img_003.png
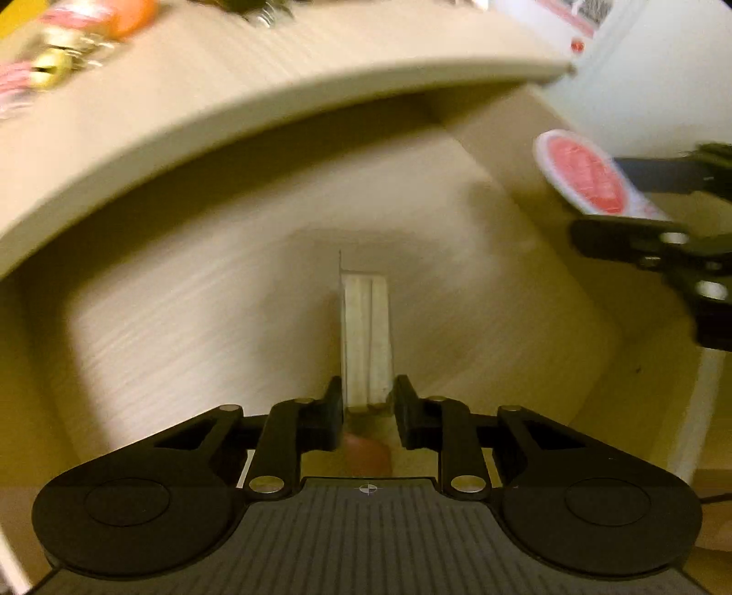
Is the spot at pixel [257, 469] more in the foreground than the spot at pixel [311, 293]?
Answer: yes
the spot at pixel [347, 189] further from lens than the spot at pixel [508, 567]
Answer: yes
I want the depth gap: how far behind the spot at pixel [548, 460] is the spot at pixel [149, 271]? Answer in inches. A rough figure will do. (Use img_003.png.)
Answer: approximately 5 in
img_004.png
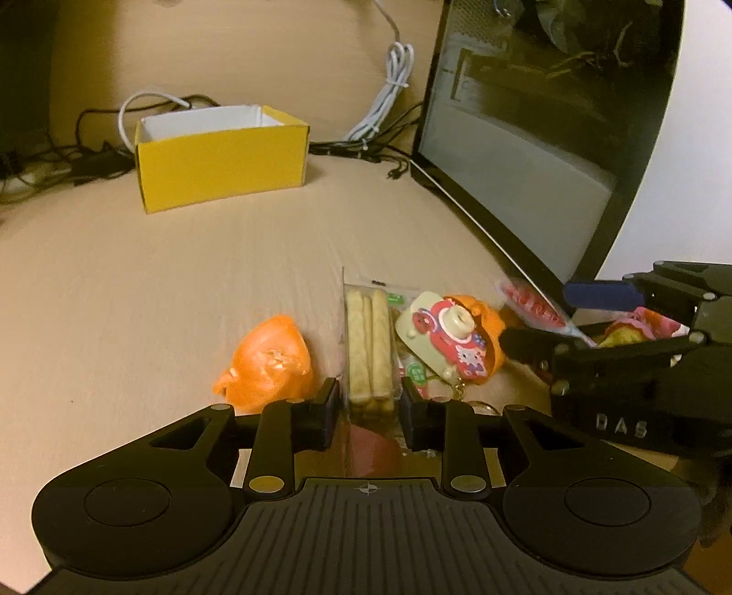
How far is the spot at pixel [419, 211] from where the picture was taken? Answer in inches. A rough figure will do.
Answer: approximately 15 in
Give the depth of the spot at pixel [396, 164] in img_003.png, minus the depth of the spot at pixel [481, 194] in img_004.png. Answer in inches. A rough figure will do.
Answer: -2 in
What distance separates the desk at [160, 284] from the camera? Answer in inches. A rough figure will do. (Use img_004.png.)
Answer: approximately 8 in
